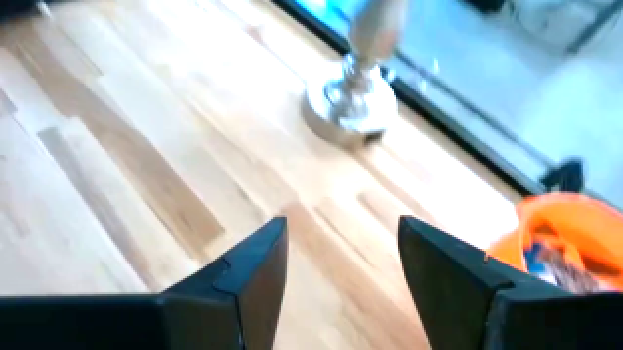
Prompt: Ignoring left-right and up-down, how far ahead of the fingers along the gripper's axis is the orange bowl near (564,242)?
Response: 7.2 in.

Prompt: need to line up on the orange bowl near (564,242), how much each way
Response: 9.6 in right, then 4.8 in down.

